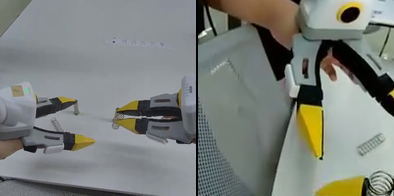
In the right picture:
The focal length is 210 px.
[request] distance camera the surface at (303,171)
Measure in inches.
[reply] 11.1 in
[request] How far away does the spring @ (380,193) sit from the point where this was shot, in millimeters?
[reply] 108 mm
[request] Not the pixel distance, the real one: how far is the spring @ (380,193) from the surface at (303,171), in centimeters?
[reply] 18.5 cm
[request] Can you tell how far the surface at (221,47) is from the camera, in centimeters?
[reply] 26.3 cm
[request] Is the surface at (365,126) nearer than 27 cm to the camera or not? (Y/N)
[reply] N
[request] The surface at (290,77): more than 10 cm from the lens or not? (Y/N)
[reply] Y
